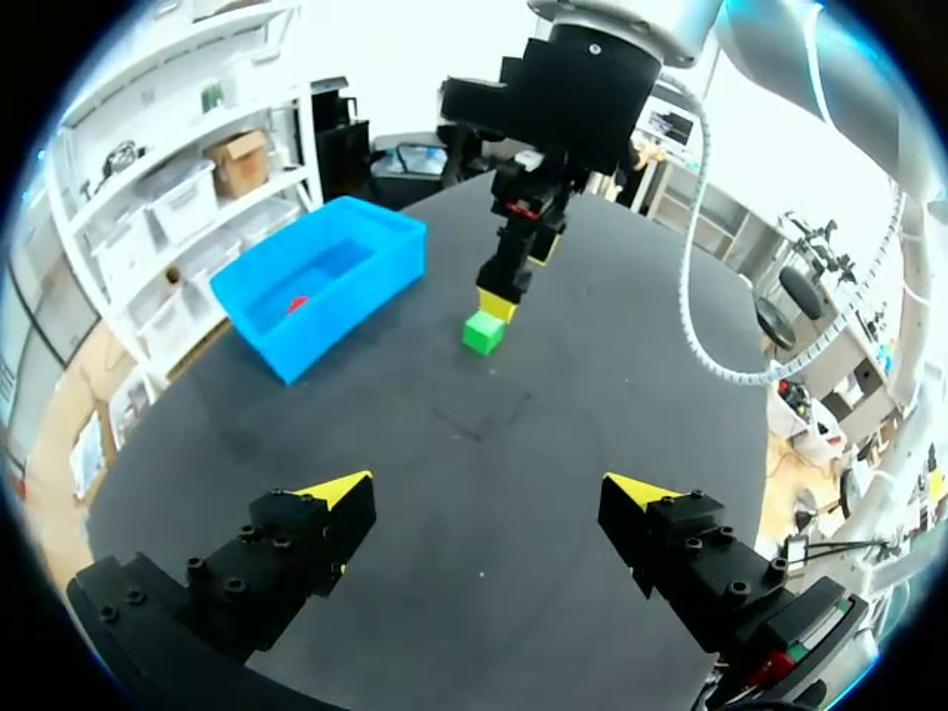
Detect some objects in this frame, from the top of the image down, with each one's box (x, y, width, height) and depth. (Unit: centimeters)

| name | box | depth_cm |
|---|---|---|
| blue plastic bin | [212, 197, 215, 187] | 34.1 |
| white storage bin | [228, 197, 73, 52] | 106.0 |
| green cube | [462, 311, 43, 45] | 30.1 |

